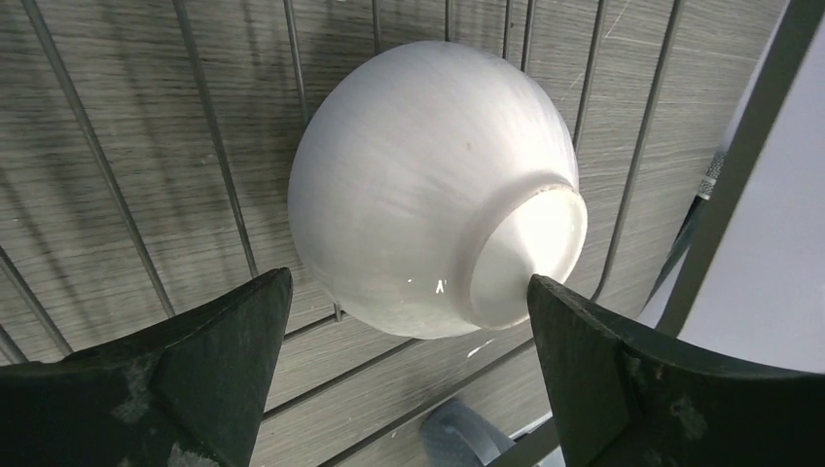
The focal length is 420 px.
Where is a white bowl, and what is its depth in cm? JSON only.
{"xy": [437, 203], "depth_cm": 12.1}
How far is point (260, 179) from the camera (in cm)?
16.9
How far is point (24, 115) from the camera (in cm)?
12.1
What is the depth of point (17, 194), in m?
0.128
